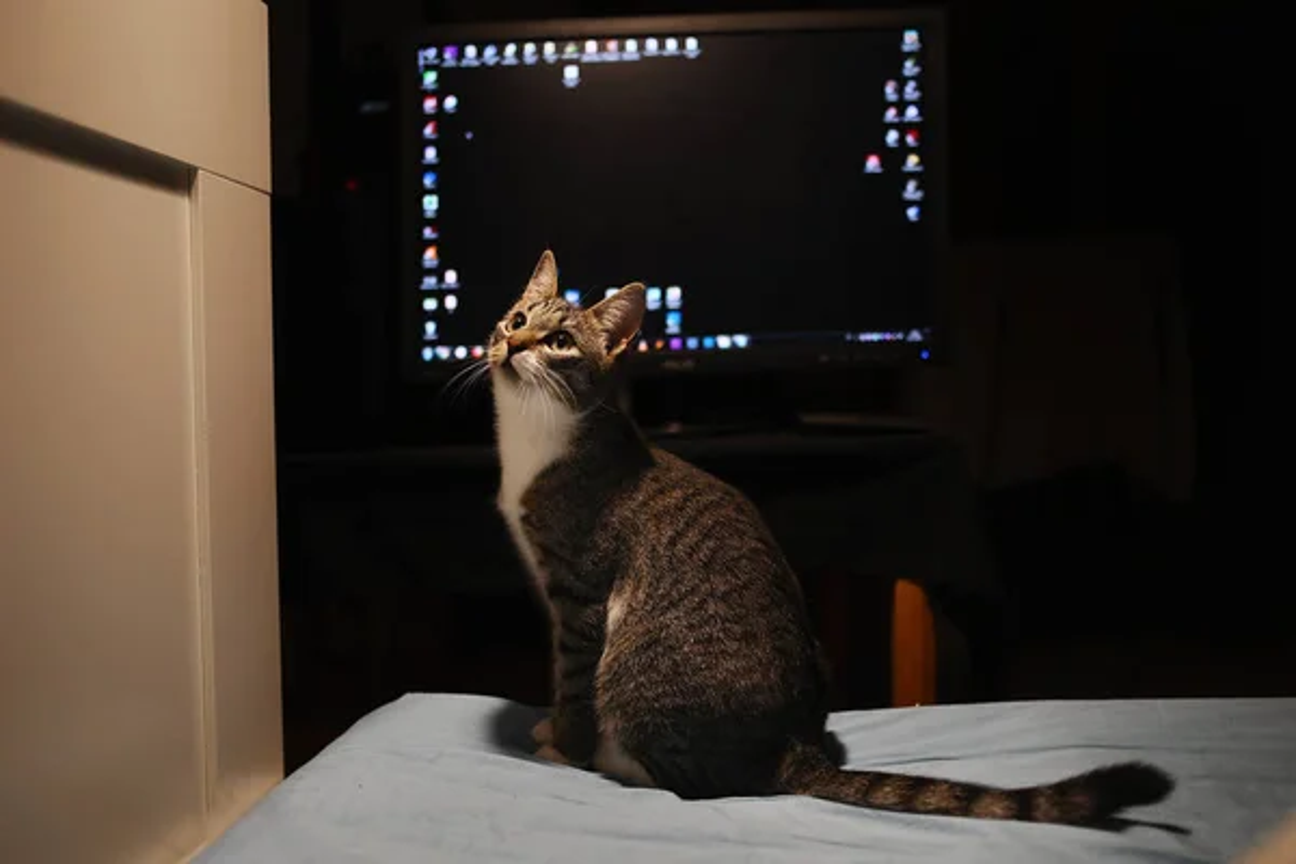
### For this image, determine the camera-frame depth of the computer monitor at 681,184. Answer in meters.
It's roughly 1.641m from the lens.

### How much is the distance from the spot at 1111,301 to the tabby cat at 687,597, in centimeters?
It's about 72.9cm.

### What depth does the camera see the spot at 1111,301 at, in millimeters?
The depth is 1812mm.

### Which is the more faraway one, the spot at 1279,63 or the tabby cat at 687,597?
The spot at 1279,63 is the farther one.

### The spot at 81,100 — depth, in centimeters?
Looks like 111.4cm.

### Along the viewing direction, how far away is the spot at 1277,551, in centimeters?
The depth is 184.9cm.

